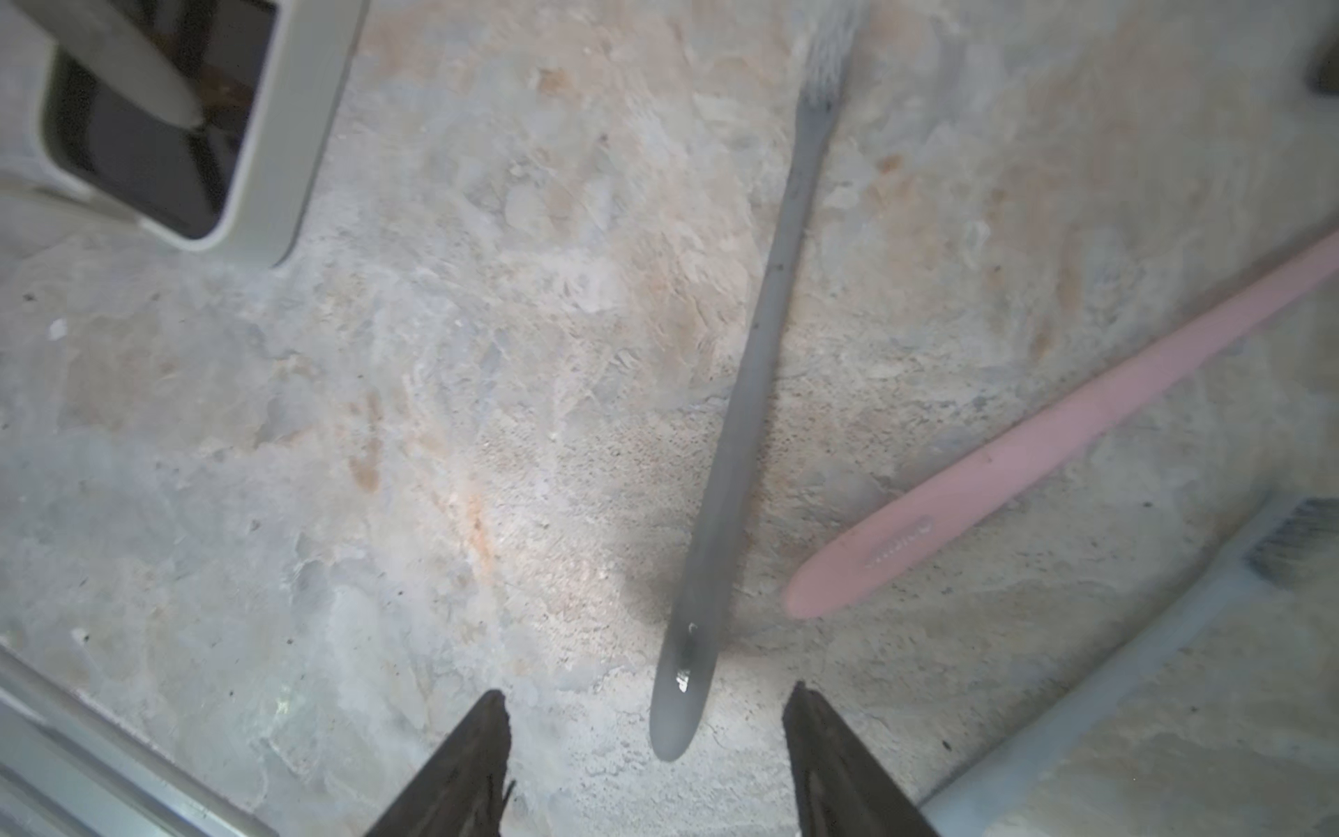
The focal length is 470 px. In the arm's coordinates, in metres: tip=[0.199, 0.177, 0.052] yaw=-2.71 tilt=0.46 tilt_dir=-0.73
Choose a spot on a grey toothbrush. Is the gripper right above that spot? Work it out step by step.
Grey toothbrush: at (690, 649)
Where the gripper would land: (679, 624)
Offset right in the image ≈ 0.003 m
Offset up in the image ≈ -0.007 m
Image right, in the arm's axes = (cos(yaw), sin(yaw)) = (cos(-2.71), sin(-2.71)) = (-0.908, -0.418)
Image up, in the arm's axes = (-sin(yaw), cos(yaw)) = (0.418, -0.908)
Move = offset right × image right + offset up × image up = 0.003 × (-0.908, -0.418) + (-0.007) × (0.418, -0.908) = (-0.006, 0.005) m
Goal = tip + move = (0.199, 0.177) + (-0.006, 0.005) = (0.193, 0.182) m
Length of the move = √((-0.006)² + 0.005²) = 0.008 m
Lined up (within 0.02 m)? 0.008 < 0.02, so yes
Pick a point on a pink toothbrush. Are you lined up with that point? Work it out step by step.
Pink toothbrush: at (899, 536)
Where the gripper would land: (679, 624)
Offset right in the image ≈ 0.056 m
Offset up in the image ≈ 0.029 m
Image right, in the arm's axes = (cos(yaw), sin(yaw)) = (cos(-2.71), sin(-2.71)) = (-0.908, -0.418)
Image up, in the arm's axes = (-sin(yaw), cos(yaw)) = (0.418, -0.908)
Move = offset right × image right + offset up × image up = 0.056 × (-0.908, -0.418) + 0.029 × (0.418, -0.908) = (-0.039, -0.050) m
Goal = tip + move = (0.199, 0.177) + (-0.039, -0.050) = (0.160, 0.127) m
Length of the move = √((-0.039)² + (-0.050)²) = 0.063 m
Lined up (within 0.02 m)? 0.063 ≥ 0.02, so no
